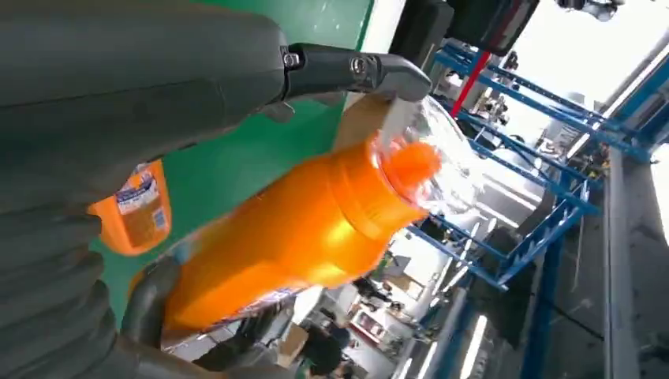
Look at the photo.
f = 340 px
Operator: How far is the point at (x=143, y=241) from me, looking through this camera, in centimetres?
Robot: About 44.1 cm.
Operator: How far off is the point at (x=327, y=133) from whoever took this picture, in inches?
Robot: About 37.6 in.
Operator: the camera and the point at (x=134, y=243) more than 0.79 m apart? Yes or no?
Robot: No.
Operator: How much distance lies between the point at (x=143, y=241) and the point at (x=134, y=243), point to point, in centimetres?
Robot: About 1.1 cm.
